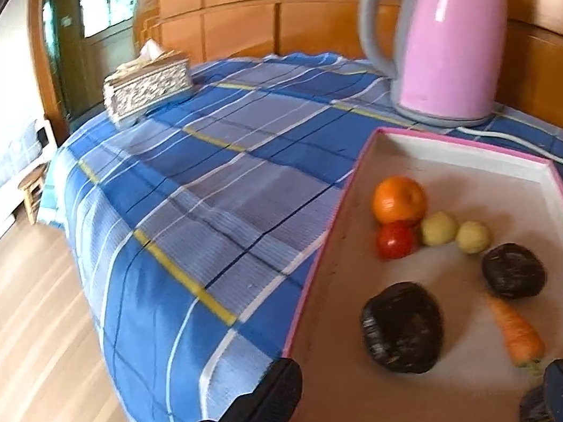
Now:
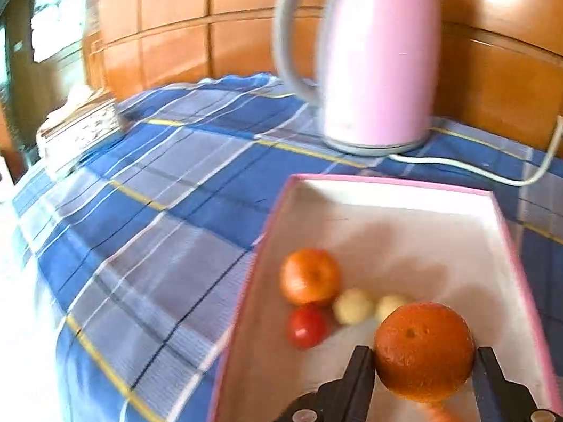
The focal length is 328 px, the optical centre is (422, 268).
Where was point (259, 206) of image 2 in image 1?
[341, 154]
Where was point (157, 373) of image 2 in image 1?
[235, 275]
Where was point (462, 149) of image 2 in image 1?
[520, 131]
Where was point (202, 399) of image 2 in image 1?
[284, 297]
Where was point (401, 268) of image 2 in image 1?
[472, 212]
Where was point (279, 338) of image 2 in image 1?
[365, 250]
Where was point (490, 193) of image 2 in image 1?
[550, 163]
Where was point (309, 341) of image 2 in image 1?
[397, 252]
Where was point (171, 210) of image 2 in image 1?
[251, 152]
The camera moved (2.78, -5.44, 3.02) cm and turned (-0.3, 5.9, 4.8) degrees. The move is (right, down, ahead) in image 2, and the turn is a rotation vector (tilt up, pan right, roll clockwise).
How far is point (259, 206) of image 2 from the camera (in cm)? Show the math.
Same point in image 1: (341, 154)
Lens distortion: too large to triangulate
Depth ≈ 28.4 cm
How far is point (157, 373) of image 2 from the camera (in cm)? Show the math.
Same point in image 1: (235, 275)
Lens distortion: too large to triangulate
Depth ≈ 15.6 cm
